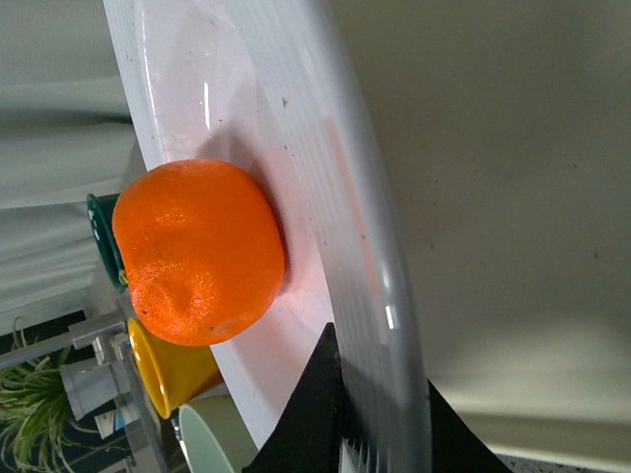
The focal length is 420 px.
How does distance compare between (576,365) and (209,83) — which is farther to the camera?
(209,83)

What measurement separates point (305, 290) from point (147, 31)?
0.120 meters

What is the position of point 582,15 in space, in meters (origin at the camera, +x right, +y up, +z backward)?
(0.054, 0.044, -0.084)

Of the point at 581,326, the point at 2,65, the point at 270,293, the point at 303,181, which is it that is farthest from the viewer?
the point at 2,65

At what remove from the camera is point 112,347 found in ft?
2.687

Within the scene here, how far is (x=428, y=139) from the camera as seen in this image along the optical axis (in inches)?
4.73

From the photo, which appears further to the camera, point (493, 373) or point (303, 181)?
point (493, 373)

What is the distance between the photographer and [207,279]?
0.136 m

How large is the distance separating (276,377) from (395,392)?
0.429 feet

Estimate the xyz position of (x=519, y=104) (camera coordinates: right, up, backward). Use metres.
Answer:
(0.048, 0.031, -0.098)

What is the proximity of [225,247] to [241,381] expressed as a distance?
0.307 ft

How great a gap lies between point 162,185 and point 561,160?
0.118 metres

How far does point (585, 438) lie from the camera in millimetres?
109

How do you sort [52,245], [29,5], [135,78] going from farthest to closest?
[52,245], [29,5], [135,78]

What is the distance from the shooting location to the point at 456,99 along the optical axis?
0.109 metres

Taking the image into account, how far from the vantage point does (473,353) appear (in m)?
0.131

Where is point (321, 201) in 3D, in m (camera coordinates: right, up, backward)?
(0.001, 0.005, -0.065)

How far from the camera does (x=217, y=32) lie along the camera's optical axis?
0.472 ft

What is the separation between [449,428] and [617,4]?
3.30 inches

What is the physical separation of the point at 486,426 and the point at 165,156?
181mm

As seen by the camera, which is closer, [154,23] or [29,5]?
[154,23]

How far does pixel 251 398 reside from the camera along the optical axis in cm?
19.5

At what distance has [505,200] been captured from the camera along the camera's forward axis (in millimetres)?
107
